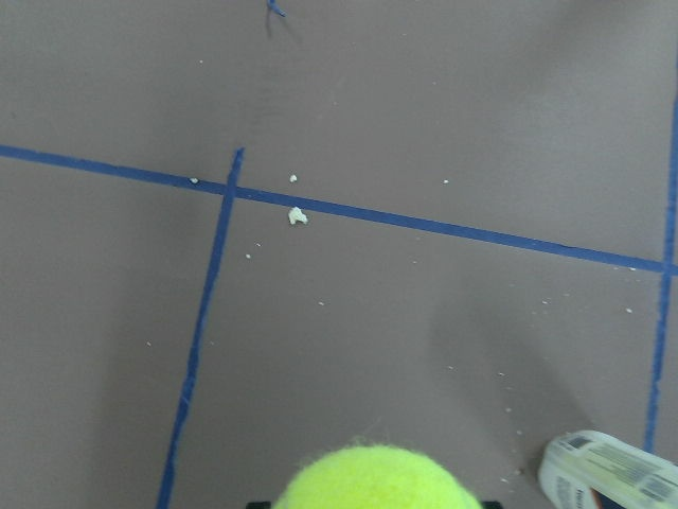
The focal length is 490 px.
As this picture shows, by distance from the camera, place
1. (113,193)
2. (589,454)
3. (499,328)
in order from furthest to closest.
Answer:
(499,328)
(113,193)
(589,454)

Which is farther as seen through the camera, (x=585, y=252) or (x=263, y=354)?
(x=585, y=252)

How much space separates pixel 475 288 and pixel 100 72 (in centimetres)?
36.3

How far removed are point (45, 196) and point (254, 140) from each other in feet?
0.572

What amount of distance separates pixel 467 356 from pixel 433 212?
0.418ft

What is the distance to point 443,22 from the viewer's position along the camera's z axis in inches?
17.12

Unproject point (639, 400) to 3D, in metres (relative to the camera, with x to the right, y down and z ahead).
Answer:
(0.265, 0.126, 0.434)

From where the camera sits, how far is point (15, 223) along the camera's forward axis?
393 mm

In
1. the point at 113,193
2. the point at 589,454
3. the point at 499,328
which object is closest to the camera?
the point at 589,454

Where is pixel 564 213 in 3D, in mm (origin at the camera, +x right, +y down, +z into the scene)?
(199, -39, 436)

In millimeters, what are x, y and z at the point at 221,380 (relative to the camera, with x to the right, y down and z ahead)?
(-96, 101, 404)

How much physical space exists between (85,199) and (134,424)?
0.607 ft

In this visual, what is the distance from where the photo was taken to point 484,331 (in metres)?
0.427

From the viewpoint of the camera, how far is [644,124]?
44.9 centimetres

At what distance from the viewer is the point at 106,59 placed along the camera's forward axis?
1.333 ft

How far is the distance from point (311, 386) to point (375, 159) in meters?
0.199

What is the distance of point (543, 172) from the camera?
438mm

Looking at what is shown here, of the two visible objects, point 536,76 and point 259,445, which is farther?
point 536,76

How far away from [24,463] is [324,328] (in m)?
0.256

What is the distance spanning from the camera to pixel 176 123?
409 mm

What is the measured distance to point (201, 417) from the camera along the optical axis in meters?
0.401

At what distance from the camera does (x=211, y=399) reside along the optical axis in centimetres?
40.3

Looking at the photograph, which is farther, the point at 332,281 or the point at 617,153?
the point at 617,153
